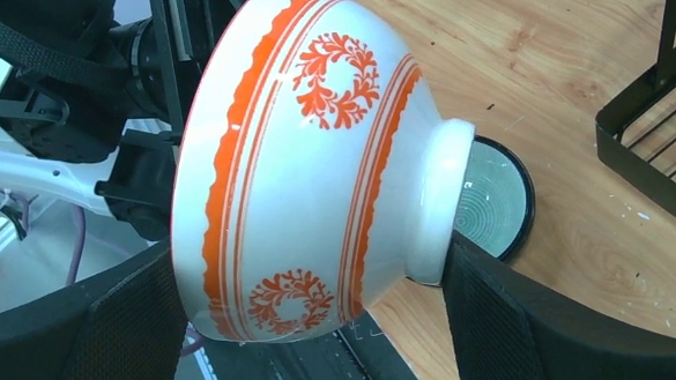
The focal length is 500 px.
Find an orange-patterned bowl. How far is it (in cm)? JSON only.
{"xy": [320, 168], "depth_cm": 11.0}
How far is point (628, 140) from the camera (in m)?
0.401
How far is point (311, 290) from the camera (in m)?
0.118
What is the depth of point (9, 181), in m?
0.413
